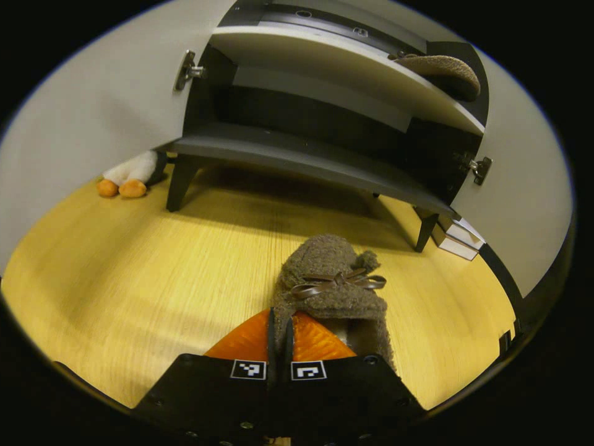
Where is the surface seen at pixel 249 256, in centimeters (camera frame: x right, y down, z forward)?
(-5.8, 4.7, 23.5)

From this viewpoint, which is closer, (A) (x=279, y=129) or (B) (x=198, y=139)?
(B) (x=198, y=139)

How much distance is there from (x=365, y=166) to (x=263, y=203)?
0.19 meters

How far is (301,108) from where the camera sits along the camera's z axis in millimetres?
413

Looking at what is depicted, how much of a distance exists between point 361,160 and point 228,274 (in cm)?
31.9

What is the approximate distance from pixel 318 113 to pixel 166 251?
1.528 feet

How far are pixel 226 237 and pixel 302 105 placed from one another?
39.9 cm

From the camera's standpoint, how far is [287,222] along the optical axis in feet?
1.05

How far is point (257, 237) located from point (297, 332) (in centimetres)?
18.1

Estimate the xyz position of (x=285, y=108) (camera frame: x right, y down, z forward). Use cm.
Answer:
(-2.4, -32.1, 41.1)

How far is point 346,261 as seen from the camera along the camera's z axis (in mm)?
168

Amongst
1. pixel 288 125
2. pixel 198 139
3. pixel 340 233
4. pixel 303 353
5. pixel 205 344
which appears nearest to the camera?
pixel 303 353

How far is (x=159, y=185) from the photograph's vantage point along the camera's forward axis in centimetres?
30.7

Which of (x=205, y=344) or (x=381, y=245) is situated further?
(x=381, y=245)

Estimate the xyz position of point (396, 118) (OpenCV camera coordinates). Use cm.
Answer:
(27.7, -32.4, 41.8)

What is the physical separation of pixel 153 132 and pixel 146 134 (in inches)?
0.45

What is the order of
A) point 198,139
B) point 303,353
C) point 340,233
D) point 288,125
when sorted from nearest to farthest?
1. point 303,353
2. point 198,139
3. point 340,233
4. point 288,125

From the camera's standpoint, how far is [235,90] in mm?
359

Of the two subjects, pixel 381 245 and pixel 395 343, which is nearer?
pixel 395 343

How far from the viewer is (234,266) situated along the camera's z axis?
8.45 inches

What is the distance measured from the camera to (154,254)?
189 millimetres

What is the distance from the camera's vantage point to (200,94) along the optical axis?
0.20 meters

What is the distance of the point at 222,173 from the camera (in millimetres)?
412
